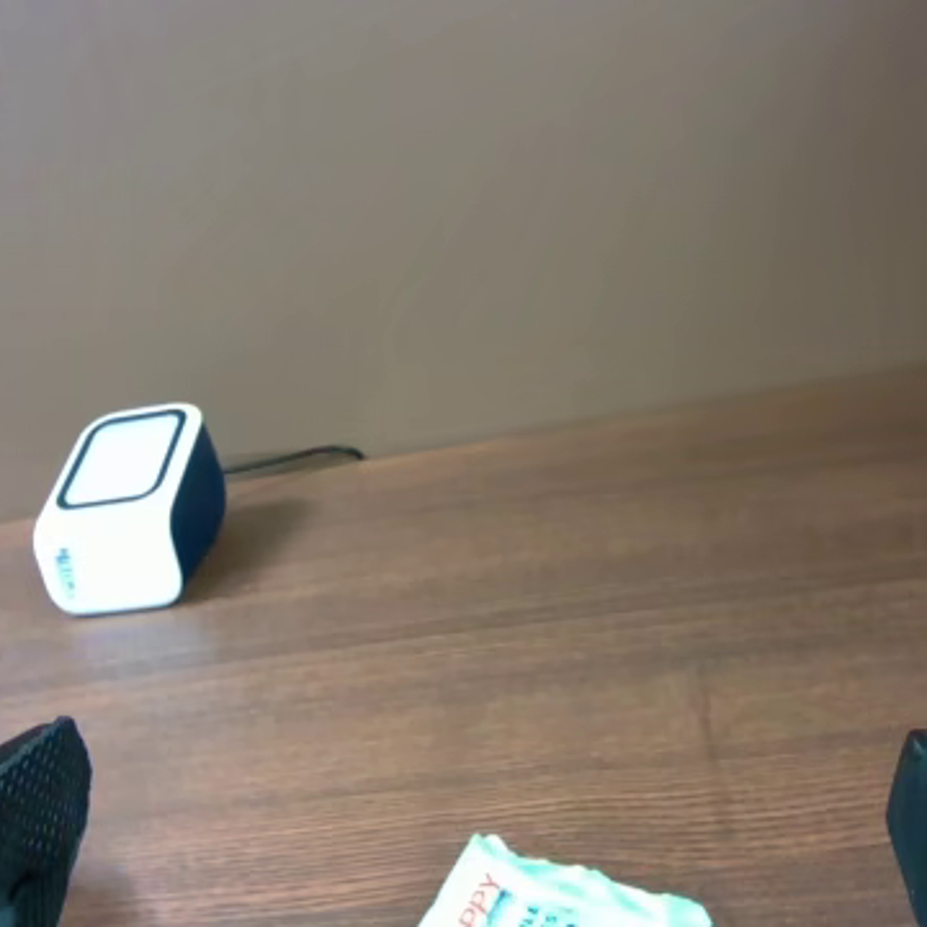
Question: the pale green tissue pack @ (505, 889) relative to the jaws, all three axes please
Use inches. Positive means left and up and forward.
Answer: [-0.2, -6.1, 4.1]

